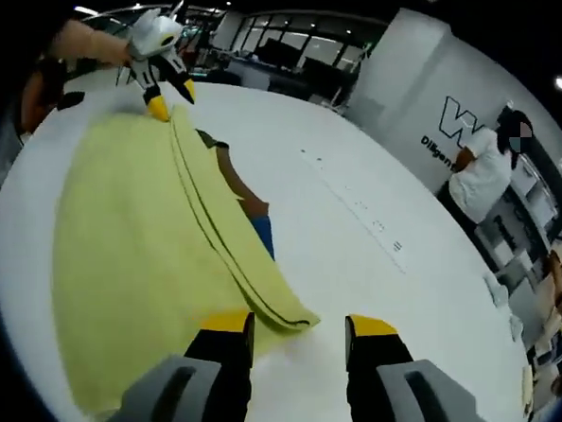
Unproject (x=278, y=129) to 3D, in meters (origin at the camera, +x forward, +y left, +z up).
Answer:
(0.403, 0.007, 0.175)

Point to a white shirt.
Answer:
[483, 181]

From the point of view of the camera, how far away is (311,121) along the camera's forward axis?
56.6 centimetres

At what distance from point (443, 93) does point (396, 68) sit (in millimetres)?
624

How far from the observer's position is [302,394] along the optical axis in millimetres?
90

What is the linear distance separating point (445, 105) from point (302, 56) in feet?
9.58

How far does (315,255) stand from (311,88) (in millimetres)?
2367

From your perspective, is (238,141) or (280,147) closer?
(238,141)

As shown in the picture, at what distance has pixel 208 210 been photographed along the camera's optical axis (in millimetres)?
168

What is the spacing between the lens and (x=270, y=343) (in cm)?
11.2

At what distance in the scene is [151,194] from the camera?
0.16 meters

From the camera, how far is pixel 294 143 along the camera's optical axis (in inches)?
14.73

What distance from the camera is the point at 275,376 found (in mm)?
96

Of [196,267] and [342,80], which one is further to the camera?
[342,80]

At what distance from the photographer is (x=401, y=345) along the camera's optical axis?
62 millimetres

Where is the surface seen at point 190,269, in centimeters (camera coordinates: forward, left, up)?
(12.7, 6.5, -4.0)

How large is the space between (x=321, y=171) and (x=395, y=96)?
214.1cm

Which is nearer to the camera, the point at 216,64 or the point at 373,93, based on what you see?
the point at 373,93
